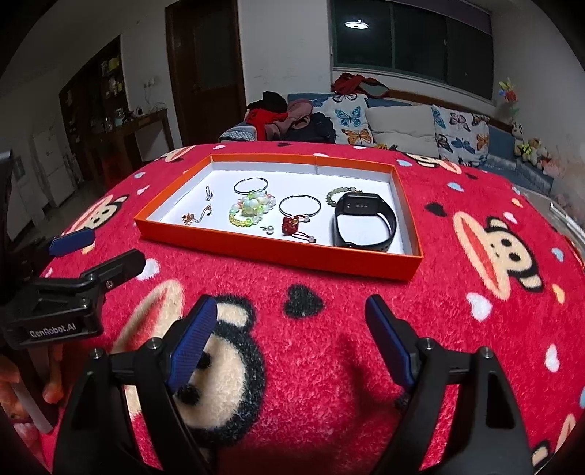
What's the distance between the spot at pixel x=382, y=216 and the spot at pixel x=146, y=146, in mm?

3125 millimeters.

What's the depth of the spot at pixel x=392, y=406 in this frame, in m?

0.099 meters.

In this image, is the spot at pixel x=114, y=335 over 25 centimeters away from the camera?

Nope.

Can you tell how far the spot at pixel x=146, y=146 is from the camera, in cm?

230.3 centimeters.

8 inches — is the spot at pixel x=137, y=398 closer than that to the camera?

Yep.

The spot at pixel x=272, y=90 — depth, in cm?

171.3 centimeters.

